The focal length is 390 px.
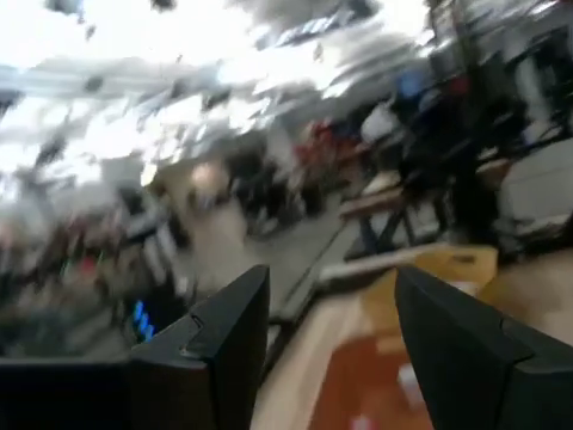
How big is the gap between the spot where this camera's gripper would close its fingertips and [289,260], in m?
4.645

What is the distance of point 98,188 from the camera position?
4399mm

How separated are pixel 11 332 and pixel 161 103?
2.840 meters

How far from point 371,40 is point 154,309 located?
3.813 meters

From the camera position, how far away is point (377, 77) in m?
4.544

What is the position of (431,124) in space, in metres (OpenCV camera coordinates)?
(0.223, -0.139, 0.584)

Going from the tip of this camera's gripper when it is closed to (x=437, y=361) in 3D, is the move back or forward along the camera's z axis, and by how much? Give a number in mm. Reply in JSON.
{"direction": "back", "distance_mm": 31}

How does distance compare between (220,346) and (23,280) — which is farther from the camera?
(23,280)

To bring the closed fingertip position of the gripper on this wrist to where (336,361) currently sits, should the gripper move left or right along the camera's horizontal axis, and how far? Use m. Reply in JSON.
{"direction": "right", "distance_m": 0.044}

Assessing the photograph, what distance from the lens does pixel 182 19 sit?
4.101 m

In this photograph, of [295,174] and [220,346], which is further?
[295,174]

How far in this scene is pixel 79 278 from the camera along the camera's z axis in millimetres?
4030

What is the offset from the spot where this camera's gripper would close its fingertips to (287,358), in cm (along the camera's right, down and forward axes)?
(-1.4, 22.5, 54.8)

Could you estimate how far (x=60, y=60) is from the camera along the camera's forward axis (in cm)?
391.4

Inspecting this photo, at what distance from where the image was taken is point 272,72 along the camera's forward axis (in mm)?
4834

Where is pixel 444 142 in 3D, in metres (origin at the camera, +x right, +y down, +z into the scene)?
(0.237, -0.108, 0.569)

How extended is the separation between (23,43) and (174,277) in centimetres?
271.7

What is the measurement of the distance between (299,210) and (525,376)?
505.6 centimetres

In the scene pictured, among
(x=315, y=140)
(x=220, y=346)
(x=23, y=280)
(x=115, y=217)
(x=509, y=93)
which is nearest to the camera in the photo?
(x=220, y=346)

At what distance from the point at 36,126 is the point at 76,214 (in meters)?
0.991

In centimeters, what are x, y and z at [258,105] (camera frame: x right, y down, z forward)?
(-35.1, -138.1, 492.4)

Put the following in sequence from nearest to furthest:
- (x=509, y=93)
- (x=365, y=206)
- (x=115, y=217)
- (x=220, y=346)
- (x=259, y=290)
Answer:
(x=220, y=346) → (x=259, y=290) → (x=509, y=93) → (x=365, y=206) → (x=115, y=217)

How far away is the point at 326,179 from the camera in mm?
4987

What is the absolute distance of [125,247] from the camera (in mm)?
4386

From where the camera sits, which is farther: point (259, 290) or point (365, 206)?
point (365, 206)

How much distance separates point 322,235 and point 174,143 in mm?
2176

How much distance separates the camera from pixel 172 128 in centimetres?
479.8
